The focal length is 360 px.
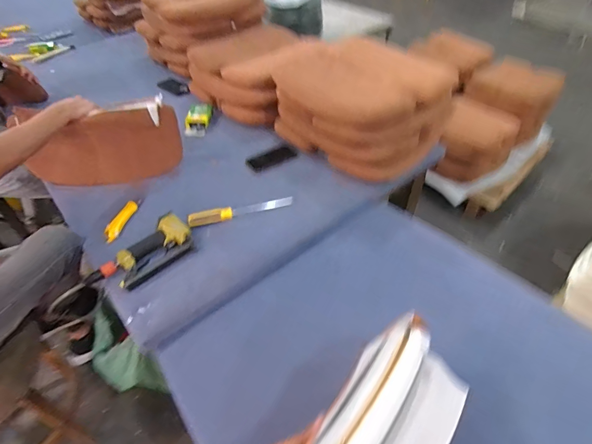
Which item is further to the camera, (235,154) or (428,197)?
(428,197)

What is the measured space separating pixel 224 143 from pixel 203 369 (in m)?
0.715

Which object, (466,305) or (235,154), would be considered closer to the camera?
(466,305)

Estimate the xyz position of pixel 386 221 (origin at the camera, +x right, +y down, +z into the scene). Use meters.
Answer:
(0.242, -0.002, 0.976)

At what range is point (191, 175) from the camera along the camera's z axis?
1.077 m

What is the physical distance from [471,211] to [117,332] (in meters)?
1.881

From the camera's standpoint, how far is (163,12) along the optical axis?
4.585ft

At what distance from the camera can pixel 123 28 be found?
1.905m

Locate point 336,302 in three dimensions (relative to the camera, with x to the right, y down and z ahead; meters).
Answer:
(0.099, 0.196, 0.883)

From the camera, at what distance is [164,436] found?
135.9 cm

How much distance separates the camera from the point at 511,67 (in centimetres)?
220.0

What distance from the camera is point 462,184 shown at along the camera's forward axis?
200.6 cm

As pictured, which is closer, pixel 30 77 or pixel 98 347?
pixel 98 347

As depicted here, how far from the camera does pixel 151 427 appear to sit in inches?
53.64

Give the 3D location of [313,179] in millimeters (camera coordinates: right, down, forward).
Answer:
(53, -126, 1082)

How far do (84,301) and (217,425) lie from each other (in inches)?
30.12

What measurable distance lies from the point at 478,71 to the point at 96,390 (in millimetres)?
2678

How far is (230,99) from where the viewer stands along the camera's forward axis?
4.218 feet

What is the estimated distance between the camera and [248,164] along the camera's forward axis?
113.2 centimetres

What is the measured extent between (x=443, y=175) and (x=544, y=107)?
78.4 cm

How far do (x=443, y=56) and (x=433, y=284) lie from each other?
2.085 m

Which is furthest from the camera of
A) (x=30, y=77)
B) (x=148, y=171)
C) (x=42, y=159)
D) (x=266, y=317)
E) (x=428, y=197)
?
(x=428, y=197)

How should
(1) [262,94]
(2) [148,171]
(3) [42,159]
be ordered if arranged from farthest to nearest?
1. (1) [262,94]
2. (2) [148,171]
3. (3) [42,159]
